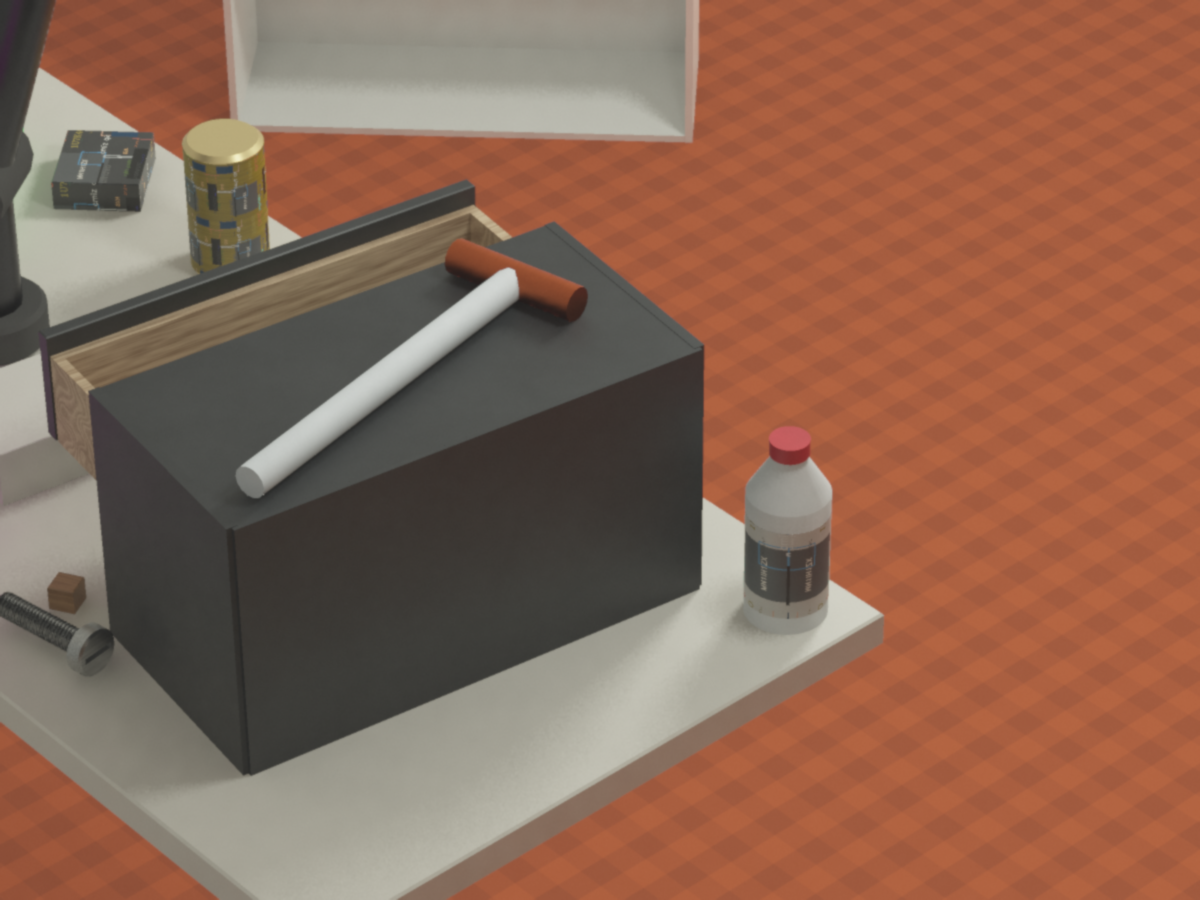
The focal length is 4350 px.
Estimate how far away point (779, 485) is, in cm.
312.7
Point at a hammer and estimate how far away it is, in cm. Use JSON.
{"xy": [417, 355], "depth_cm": 306.5}
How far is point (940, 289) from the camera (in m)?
4.99
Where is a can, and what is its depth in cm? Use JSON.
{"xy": [225, 193], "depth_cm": 351.6}
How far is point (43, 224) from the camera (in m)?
3.65
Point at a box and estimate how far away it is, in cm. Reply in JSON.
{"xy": [103, 170], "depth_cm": 366.1}
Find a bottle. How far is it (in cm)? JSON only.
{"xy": [787, 538], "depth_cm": 313.9}
